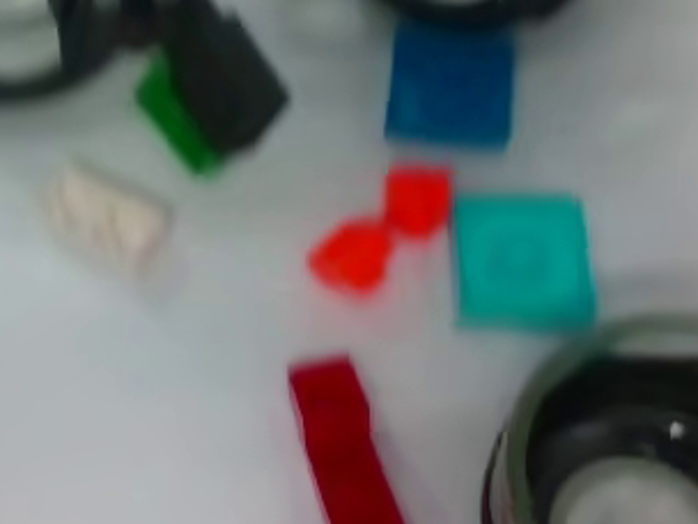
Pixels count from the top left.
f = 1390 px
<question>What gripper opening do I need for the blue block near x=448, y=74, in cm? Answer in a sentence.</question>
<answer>The real width of the blue block near x=448, y=74 is roughly 3.2 centimetres.</answer>
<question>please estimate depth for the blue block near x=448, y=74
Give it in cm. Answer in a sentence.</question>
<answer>In this image, the depth of the blue block near x=448, y=74 is roughly 36.8 centimetres.</answer>
